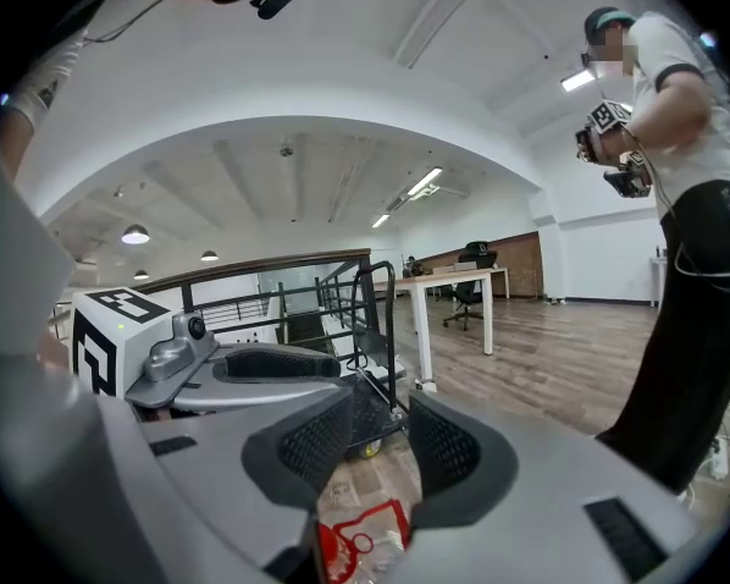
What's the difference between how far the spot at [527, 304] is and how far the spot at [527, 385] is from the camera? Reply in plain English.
The spot at [527, 304] sits 6.1 ft further back.

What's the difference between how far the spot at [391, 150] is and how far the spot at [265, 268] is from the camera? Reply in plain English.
The spot at [391, 150] sits 7.0 ft further back.

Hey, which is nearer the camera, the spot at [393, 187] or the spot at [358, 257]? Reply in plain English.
The spot at [358, 257] is in front.

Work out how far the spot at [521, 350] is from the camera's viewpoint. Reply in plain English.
The camera is 4.2 ft from the spot at [521, 350].

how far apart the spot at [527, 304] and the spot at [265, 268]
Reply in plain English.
That's roughly 13.2 ft.

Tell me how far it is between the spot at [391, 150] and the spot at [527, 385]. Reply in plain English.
Somewhere around 14.1 ft.

